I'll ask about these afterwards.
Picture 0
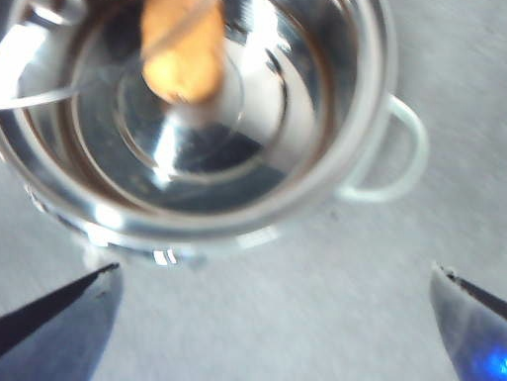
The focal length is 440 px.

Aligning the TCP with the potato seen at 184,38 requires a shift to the left.
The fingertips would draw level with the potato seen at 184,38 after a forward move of 175 mm.
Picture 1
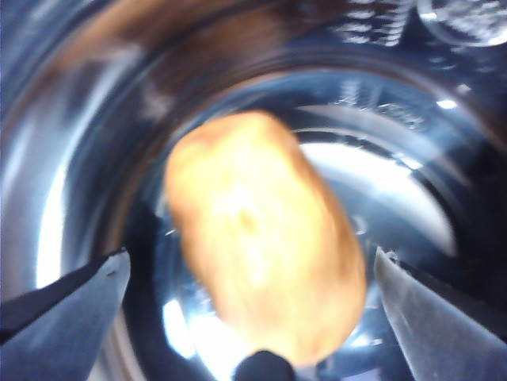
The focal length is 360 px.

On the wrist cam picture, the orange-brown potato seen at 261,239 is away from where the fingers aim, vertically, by 30 mm up.
